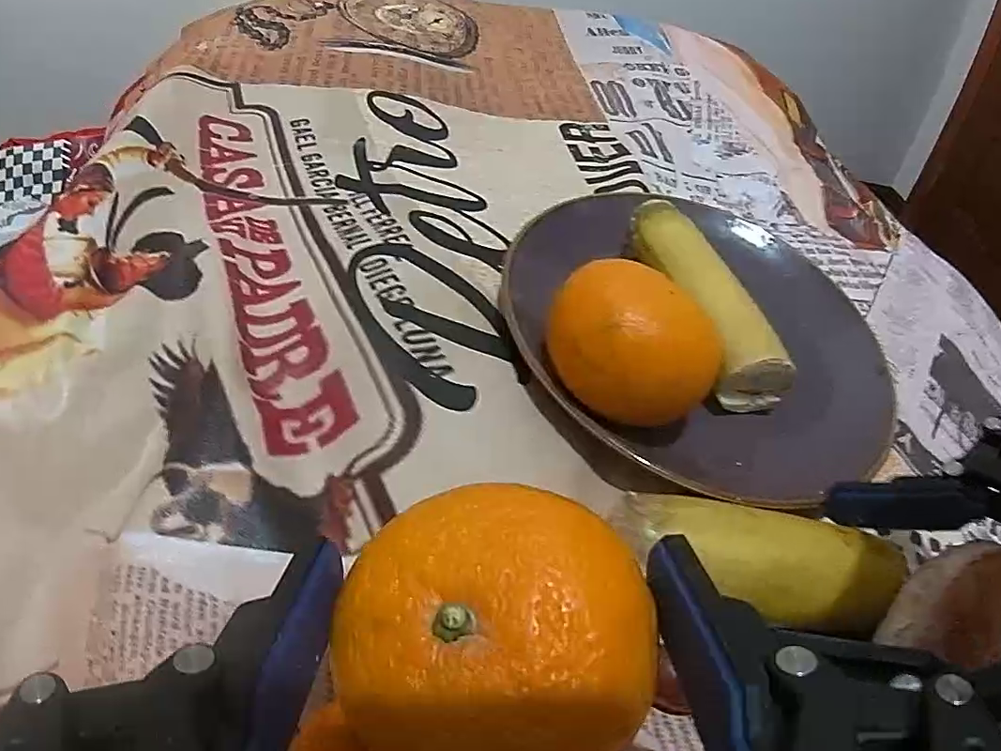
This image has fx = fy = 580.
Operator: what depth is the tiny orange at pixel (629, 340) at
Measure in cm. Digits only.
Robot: 18.0
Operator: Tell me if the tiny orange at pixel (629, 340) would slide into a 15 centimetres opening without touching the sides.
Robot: yes
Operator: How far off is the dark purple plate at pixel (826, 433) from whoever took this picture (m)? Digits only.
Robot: 0.225
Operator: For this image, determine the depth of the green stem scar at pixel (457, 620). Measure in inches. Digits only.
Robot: 3.5
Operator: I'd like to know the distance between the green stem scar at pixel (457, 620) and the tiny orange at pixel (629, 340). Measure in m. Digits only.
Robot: 0.116
